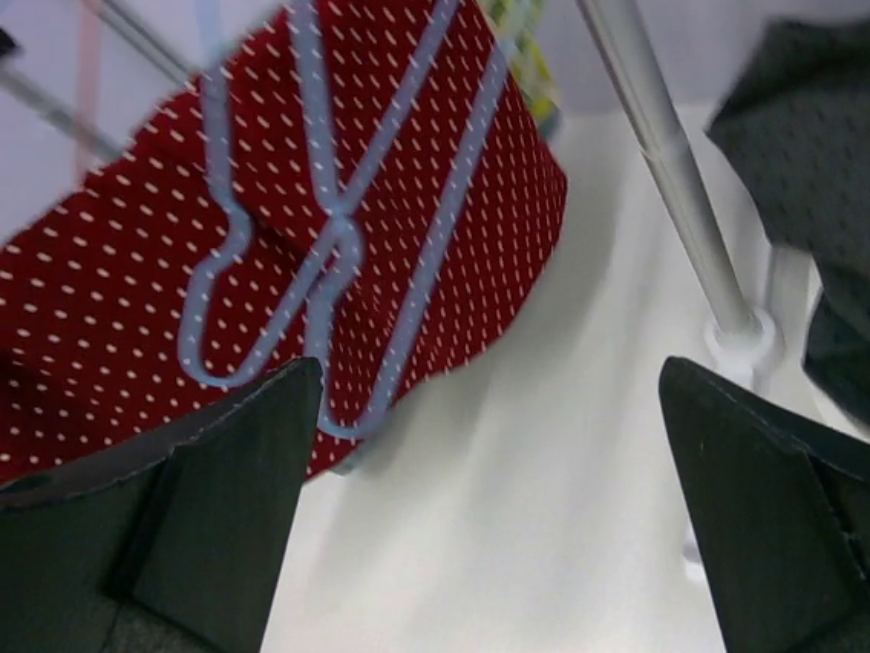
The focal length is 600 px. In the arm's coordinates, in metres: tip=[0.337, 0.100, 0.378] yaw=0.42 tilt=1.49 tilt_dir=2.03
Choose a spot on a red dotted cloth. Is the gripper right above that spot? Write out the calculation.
Red dotted cloth: at (94, 278)
Where the gripper would land: (724, 588)
Error right in the picture ≈ -0.233 m
Error up in the picture ≈ 0.112 m
Picture right, in the arm's axes = (cos(yaw), sin(yaw)) = (cos(0.42), sin(0.42)) = (0.913, 0.408)
Picture up, in the arm's axes = (-sin(yaw), cos(yaw)) = (-0.408, 0.913)
Move = error right × picture right + error up × picture up = -0.233 × (0.913, 0.408) + 0.112 × (-0.408, 0.913) = (-0.258, 0.007) m
Goal = tip + move = (0.337, 0.100) + (-0.258, 0.007) = (0.079, 0.107) m
Length of the move = √((-0.258)² + 0.007²) = 0.258 m
Lined up (within 0.02 m)? 0.258 ≥ 0.02, so no
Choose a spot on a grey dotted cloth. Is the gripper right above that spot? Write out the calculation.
Grey dotted cloth: at (846, 127)
Where the gripper would land: (724, 588)
Error right in the picture ≈ 0.159 m
Error up in the picture ≈ 0.262 m
Picture right, in the arm's axes = (cos(yaw), sin(yaw)) = (cos(0.42), sin(0.42)) = (0.913, 0.408)
Picture up, in the arm's axes = (-sin(yaw), cos(yaw)) = (-0.408, 0.913)
Move = error right × picture right + error up × picture up = 0.159 × (0.913, 0.408) + 0.262 × (-0.408, 0.913) = (0.038, 0.304) m
Goal = tip + move = (0.337, 0.100) + (0.038, 0.304) = (0.375, 0.404) m
Length of the move = √(0.038² + 0.304²) = 0.306 m
Lined up (within 0.02 m)? 0.306 ≥ 0.02, so no
